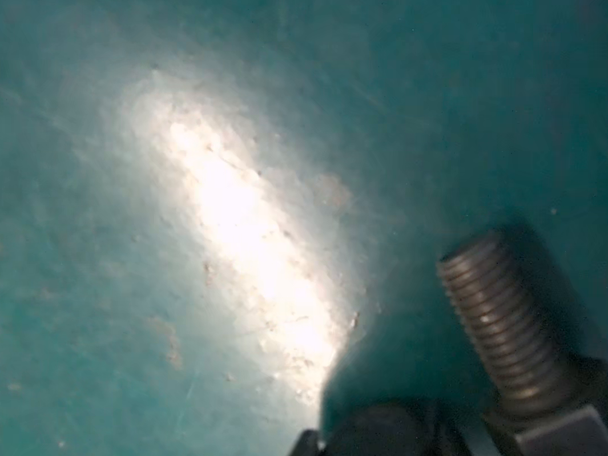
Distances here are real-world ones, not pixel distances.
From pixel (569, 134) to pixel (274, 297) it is 3 inches.
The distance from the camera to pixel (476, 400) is 3 inches.
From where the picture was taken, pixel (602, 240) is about 3 inches away.
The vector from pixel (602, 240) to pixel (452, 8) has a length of 2 inches.
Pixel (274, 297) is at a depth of 4 inches.
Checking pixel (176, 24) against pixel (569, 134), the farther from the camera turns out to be pixel (176, 24).
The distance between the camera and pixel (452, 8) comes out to 3 inches.
